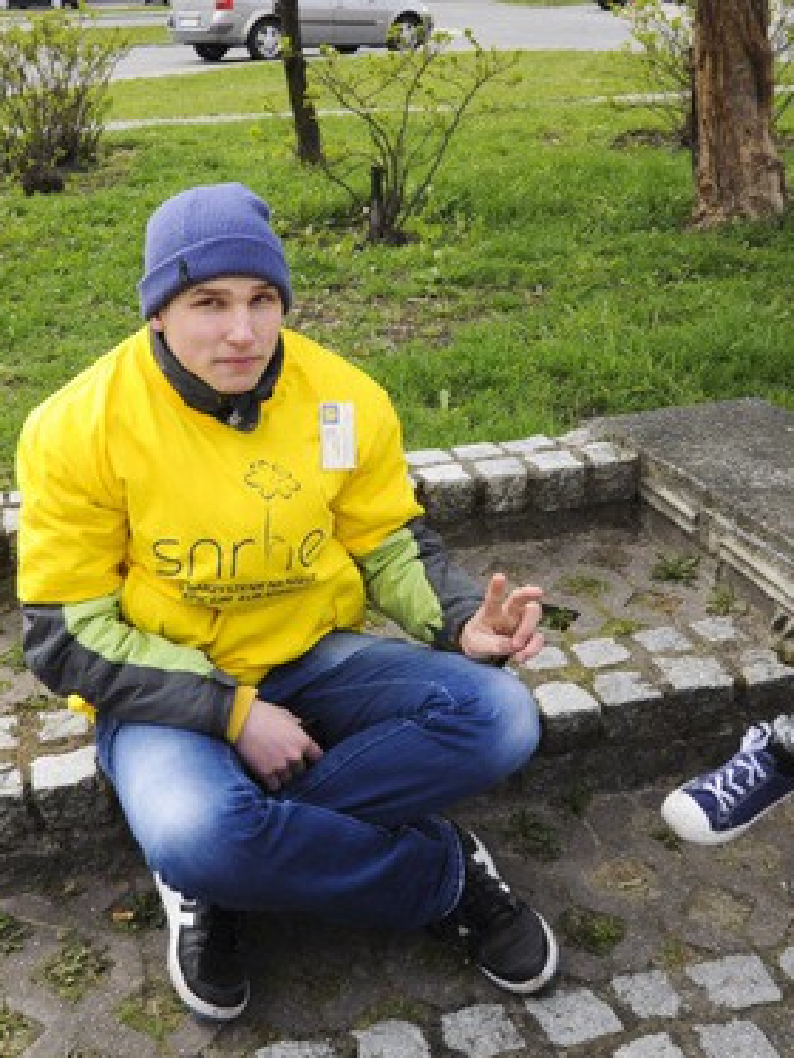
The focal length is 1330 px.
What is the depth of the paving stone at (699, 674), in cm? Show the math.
Edge pixels: (658, 671), (734, 678)
Physical size ≈ 18.5 cm
Size in pixels = √((734 − 658)² + (678 − 671)²) = 76 px
Distance = focal length × physical size ÷ size in pixels = 1330 × 18.5 ÷ 76 = 323.8 cm
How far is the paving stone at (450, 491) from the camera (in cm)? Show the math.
Edge pixels: (416, 485), (480, 485)
Physical size ≈ 19.4 cm
Size in pixels = 480 − 416 = 64 px
Distance = focal length × physical size ÷ size in pixels = 1330 × 19.4 ÷ 64 = 403.2 cm
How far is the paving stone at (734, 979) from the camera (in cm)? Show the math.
Edge pixels: (686, 969), (782, 998)
Physical size ≈ 18.6 cm
Size in pixels = √((782 − 686)² + (998 − 969)²) = 100 px
Distance = focal length × physical size ÷ size in pixels = 1330 × 18.6 ÷ 100 = 247.4 cm
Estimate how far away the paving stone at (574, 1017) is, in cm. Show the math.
Edge pixels: (526, 1004), (623, 1028)
Physical size ≈ 18.2 cm
Size in pixels = √((623 − 526)² + (1028 − 1004)²) = 100 px
Distance = focal length × physical size ÷ size in pixels = 1330 × 18.2 ÷ 100 = 242.1 cm
